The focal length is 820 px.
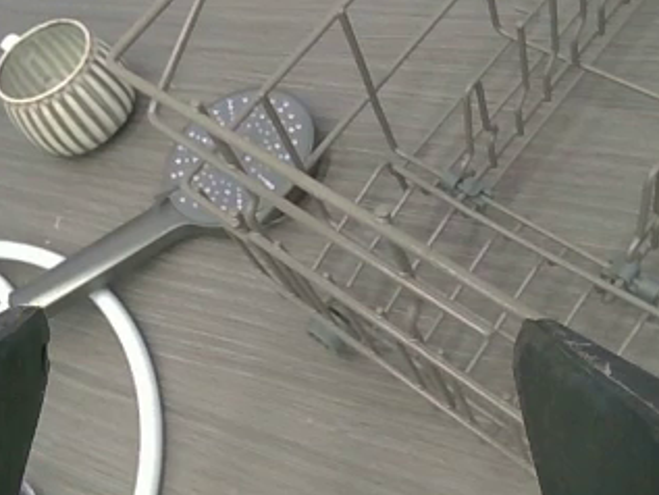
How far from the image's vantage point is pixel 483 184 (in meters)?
0.517

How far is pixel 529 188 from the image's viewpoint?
511mm

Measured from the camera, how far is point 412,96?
57.6 cm

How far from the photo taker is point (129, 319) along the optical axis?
21.65 inches

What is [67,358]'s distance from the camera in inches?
22.06

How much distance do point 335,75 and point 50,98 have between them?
0.211 meters

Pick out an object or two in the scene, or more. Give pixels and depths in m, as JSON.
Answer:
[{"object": "small ribbed grey cup", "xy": [65, 88], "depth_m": 0.588}, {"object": "hose", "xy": [148, 441], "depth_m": 0.499}]

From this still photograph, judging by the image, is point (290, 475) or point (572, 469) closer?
point (572, 469)

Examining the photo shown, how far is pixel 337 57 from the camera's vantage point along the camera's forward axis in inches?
24.31

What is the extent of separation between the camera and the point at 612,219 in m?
0.483

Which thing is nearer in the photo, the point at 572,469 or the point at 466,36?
the point at 572,469

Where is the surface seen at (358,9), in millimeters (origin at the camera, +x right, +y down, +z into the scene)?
(22, -186, 637)

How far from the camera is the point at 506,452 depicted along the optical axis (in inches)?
17.17

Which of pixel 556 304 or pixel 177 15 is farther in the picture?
pixel 177 15

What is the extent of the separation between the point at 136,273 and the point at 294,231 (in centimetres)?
11.9

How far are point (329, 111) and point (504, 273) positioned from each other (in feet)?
0.612

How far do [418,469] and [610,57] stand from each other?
0.968 ft

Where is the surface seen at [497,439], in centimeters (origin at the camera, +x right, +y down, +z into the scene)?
(9.0, 10.3, 44.3)
